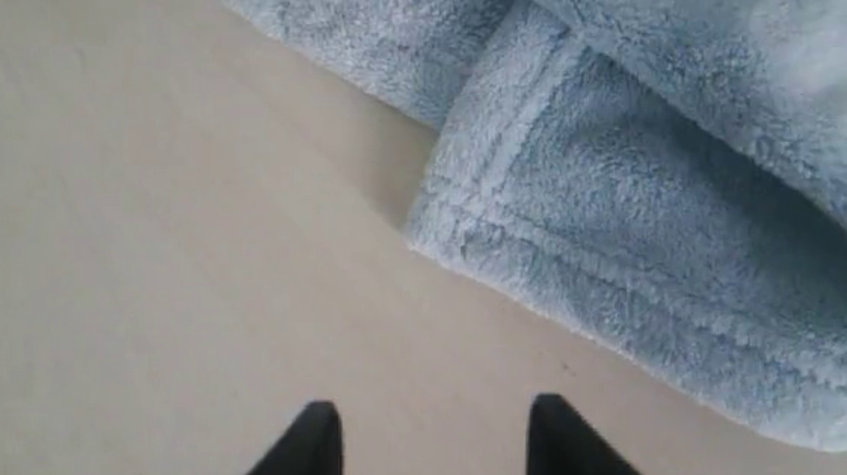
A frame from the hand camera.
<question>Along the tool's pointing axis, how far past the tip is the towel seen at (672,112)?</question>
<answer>~84 millimetres</answer>
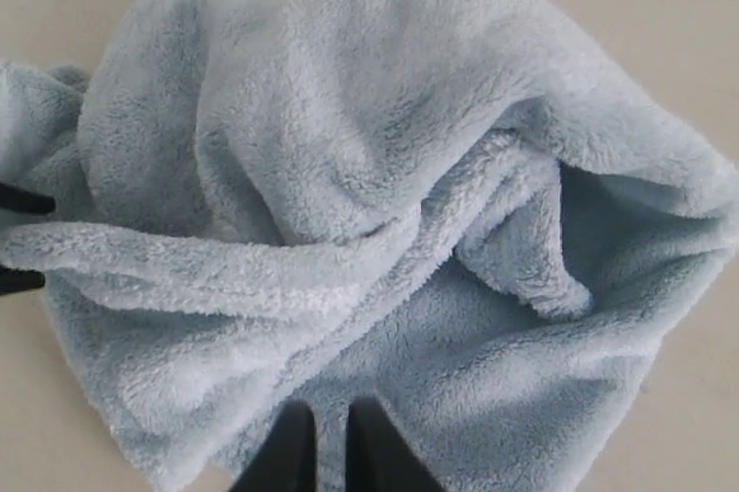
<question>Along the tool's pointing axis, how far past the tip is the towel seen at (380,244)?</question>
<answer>~77 millimetres</answer>
